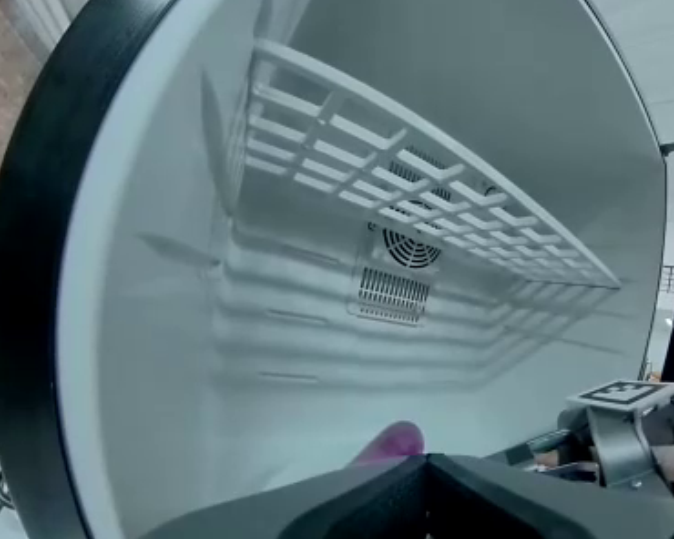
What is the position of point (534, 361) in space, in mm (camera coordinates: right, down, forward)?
(250, 114, 279)

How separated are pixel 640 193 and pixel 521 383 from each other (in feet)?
0.947

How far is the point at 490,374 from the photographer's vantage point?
335 mm

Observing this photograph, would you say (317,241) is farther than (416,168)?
Yes

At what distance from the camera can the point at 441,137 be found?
11.4cm

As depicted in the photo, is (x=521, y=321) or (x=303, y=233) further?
(x=521, y=321)

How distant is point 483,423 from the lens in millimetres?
321

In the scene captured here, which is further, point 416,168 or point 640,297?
point 640,297

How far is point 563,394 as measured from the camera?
0.228 m

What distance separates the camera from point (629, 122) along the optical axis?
0.530ft

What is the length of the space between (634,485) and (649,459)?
0.052ft

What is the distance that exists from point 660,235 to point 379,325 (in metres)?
0.338

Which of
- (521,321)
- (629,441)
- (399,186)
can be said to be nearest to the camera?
(629,441)

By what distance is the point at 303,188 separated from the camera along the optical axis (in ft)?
0.756

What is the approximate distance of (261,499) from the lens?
0.068 metres

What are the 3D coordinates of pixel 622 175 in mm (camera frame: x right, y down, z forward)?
(312, -130, 210)

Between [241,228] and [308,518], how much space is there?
23.0 centimetres

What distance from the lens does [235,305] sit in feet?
0.838

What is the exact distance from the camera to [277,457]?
255mm

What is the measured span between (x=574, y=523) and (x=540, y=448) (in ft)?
0.424

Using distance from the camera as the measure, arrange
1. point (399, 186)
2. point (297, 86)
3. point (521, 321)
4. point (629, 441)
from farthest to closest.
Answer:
1. point (521, 321)
2. point (297, 86)
3. point (399, 186)
4. point (629, 441)

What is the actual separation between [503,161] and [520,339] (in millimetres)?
242

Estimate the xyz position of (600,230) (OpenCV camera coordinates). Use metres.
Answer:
(0.306, -0.064, 0.238)
